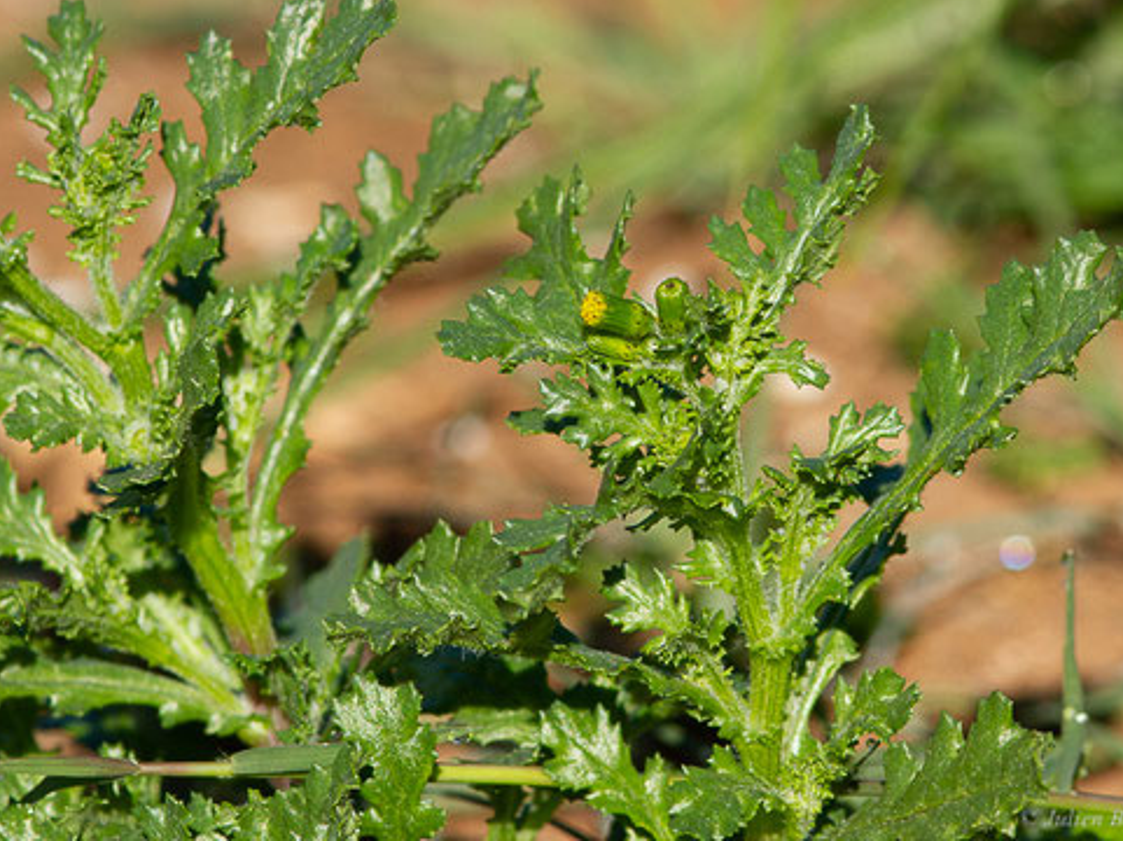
Estimate the real-world distance between the light green leaf at (998, 372) and the young leaf at (391, 253).
(A) 3.1 inches
(B) 5.7 inches
-> (A)
Please report the distance between the lens and the young leaf at (391, 253).
(A) 21.9 inches
(B) 12.0 inches
-> (B)
Checking: how far is the light green leaf at (998, 372) from my camera right now?
(A) 10.8 inches
(B) 1.2 inches
(C) 2.5 inches
(D) 5.2 inches
-> (A)
Where along the depth axis is the hairy stem at (215, 561), counting from the camera?
(A) 11.4 inches
(B) 6.1 inches
(C) 21.4 inches
(D) 3.2 inches
-> (A)
What's the depth of the blurred grass blade at (1070, 699) in this frame?
(A) 12.1 inches
(B) 18.3 inches
-> (A)
